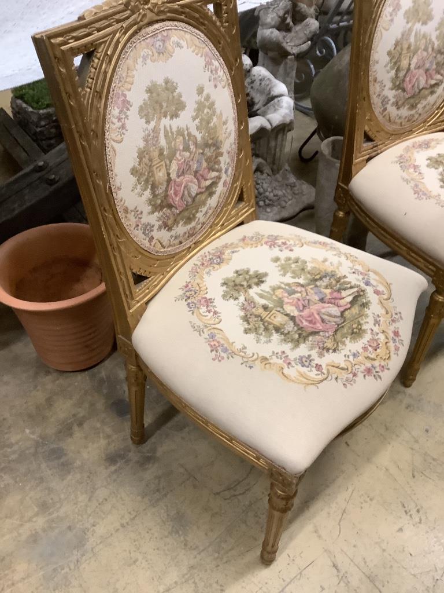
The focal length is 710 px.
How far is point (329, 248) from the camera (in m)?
1.542
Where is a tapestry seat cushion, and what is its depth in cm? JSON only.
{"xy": [279, 337], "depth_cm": 134.4}
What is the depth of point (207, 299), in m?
1.417
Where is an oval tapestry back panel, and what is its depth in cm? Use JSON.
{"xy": [169, 136], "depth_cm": 132.7}
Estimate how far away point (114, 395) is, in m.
1.867
